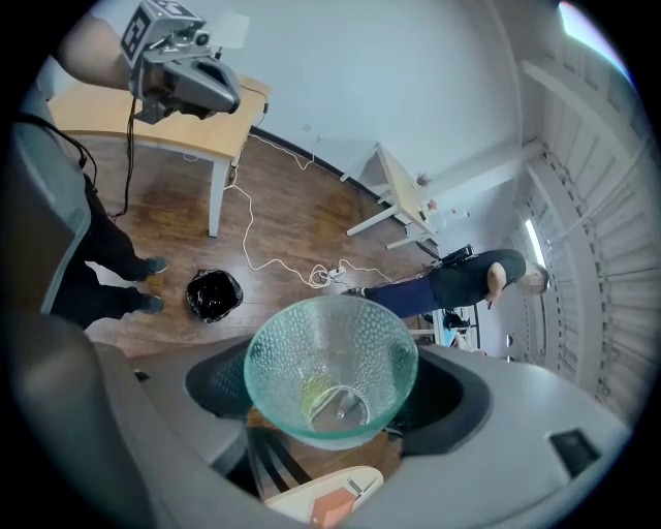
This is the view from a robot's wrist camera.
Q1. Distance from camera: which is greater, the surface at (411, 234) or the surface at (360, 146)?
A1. surface at (411, 234)

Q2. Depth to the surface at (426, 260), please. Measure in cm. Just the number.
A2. 349

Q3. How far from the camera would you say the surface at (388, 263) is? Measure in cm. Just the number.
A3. 224

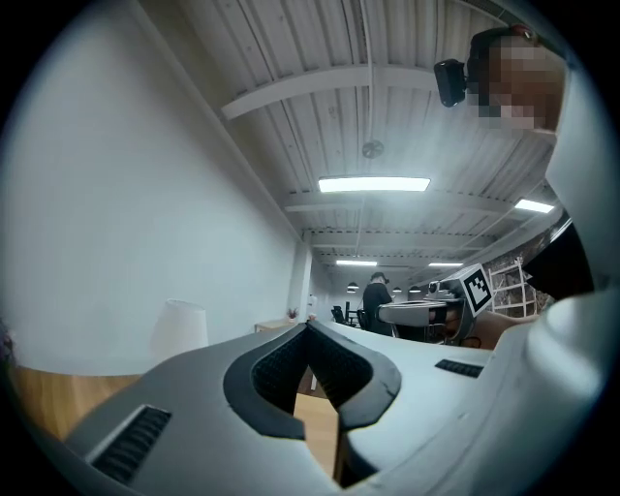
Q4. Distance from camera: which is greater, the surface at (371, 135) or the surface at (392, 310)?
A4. surface at (371, 135)

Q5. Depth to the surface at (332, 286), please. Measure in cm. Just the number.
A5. 532

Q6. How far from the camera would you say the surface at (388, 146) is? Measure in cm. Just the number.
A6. 143

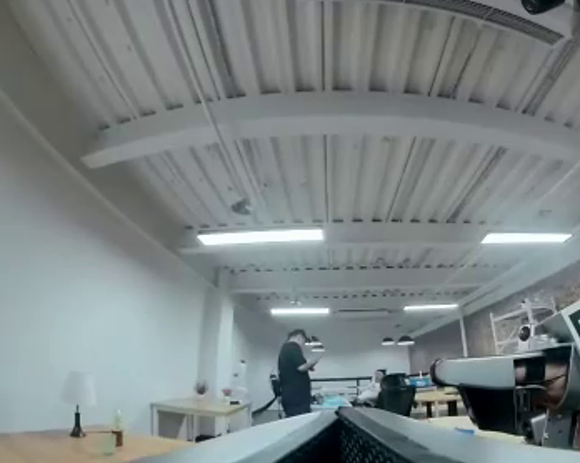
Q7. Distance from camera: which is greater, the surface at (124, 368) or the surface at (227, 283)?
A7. surface at (227, 283)

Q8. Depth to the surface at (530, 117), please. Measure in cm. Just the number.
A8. 136

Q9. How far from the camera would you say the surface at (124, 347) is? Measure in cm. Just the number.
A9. 228

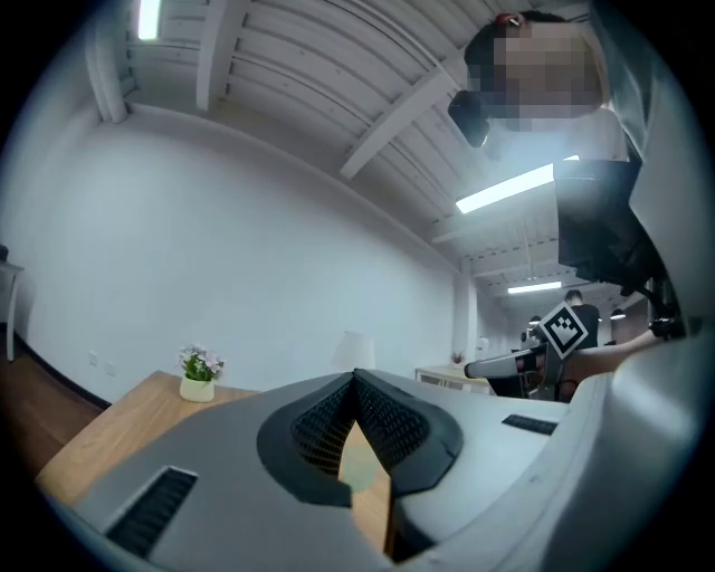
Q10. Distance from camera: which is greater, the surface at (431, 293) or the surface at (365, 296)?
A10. surface at (431, 293)

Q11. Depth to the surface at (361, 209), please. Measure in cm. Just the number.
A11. 188

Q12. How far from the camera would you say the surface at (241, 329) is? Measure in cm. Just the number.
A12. 108

